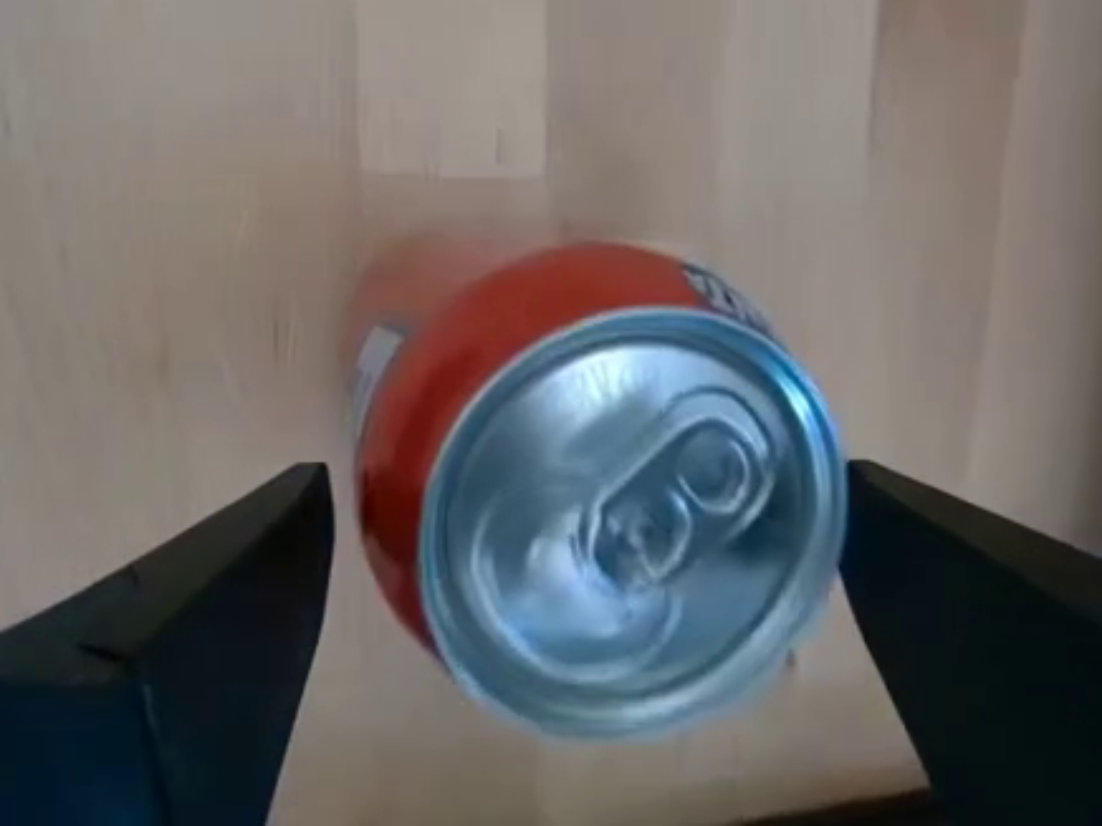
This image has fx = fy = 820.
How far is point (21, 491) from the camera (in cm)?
18.6
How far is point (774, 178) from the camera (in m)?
0.213
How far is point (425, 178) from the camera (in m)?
0.193
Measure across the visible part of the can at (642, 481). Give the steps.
Physical span ≈ 5.2 cm
Edge pixels: (357, 494), (844, 473)
Span in pixels = √((844 - 357)² + (494 - 473)²) = 487 px
